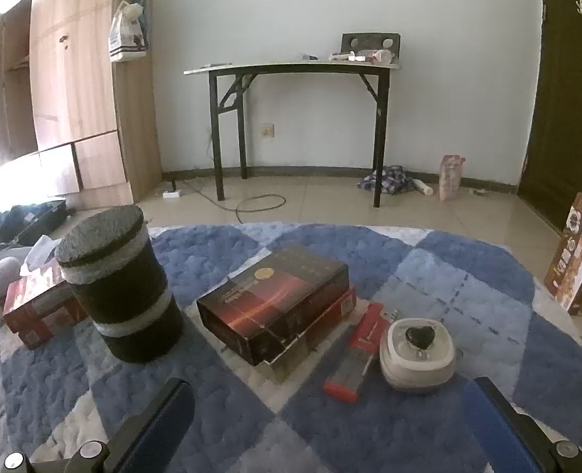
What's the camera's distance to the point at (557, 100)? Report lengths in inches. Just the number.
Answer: 41.9
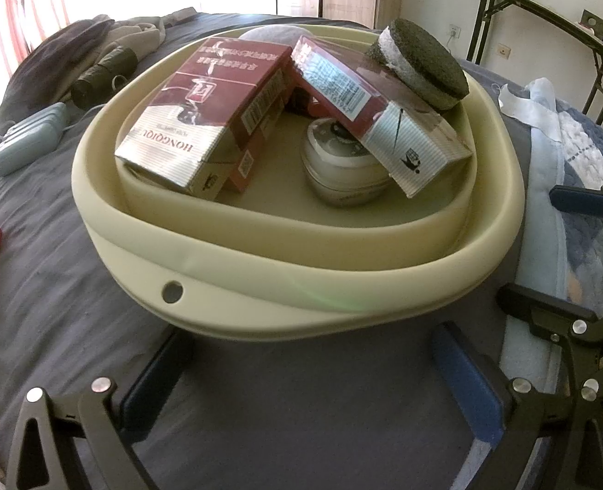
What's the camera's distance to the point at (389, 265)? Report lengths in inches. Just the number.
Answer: 3.7
